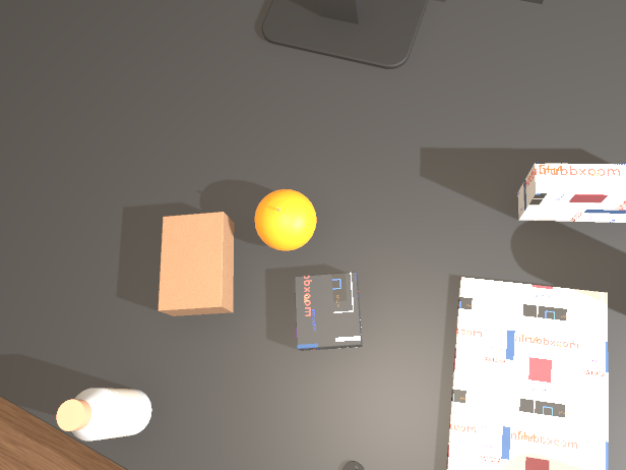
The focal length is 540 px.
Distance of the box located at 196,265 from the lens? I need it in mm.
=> about 658 mm
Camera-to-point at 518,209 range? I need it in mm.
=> about 662 mm
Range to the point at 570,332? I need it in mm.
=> about 605 mm
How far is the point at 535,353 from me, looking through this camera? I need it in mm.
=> about 605 mm
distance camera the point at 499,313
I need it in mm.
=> about 623 mm
